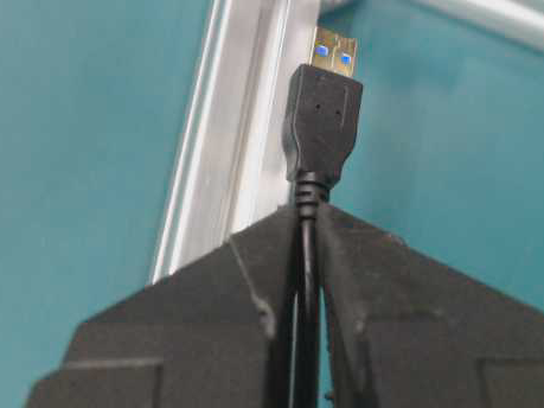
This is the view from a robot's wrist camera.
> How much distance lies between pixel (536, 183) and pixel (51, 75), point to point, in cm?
17.2 centimeters
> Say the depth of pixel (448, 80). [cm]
27.7 centimeters
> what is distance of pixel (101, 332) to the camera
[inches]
3.1 inches
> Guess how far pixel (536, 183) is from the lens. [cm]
27.9 centimeters
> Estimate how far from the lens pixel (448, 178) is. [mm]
265 millimeters
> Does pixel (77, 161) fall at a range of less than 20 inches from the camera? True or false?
true
